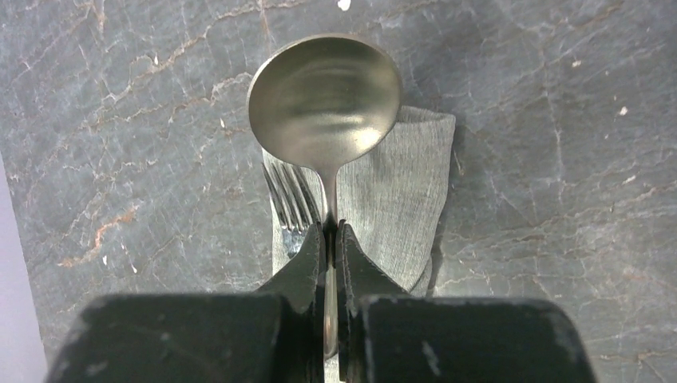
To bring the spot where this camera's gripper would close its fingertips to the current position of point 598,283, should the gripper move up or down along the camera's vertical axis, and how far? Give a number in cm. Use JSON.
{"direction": "down", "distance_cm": 2.3}

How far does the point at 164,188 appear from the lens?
0.275 meters

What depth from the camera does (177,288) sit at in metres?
0.288

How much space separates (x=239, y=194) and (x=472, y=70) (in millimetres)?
162

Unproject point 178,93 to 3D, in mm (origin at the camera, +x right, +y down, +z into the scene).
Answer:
(-115, -72, 250)

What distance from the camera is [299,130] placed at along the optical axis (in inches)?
5.21

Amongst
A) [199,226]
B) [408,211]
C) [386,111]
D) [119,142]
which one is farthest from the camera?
[119,142]

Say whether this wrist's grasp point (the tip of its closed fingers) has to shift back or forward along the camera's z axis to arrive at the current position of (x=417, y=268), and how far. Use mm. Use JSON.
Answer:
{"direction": "forward", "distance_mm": 31}

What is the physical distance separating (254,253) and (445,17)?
7.21 inches

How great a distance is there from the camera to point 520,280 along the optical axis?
0.163 metres

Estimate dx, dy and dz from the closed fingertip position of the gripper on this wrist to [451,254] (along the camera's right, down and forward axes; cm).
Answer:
(6.0, 1.5, 2.6)

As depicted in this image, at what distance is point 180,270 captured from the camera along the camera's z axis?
28.2cm

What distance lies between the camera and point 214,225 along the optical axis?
255mm

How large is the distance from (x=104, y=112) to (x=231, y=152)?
0.490 ft

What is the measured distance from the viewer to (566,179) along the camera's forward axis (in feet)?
0.484

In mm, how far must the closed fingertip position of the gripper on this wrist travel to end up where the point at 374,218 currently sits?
43

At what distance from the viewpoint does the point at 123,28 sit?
0.268 meters

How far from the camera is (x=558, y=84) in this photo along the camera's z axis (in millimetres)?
143

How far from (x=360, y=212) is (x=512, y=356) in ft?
0.520

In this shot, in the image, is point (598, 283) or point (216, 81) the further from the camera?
point (216, 81)

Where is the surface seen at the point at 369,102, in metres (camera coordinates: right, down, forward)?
(0.012, -0.034, 0.130)

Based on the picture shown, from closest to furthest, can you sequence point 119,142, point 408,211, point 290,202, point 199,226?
1. point 408,211
2. point 290,202
3. point 199,226
4. point 119,142

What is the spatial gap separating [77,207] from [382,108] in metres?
0.356

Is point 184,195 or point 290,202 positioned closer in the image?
point 290,202

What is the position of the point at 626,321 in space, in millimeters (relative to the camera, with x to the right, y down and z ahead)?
(123, 55, 146)

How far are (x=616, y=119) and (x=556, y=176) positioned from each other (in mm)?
30
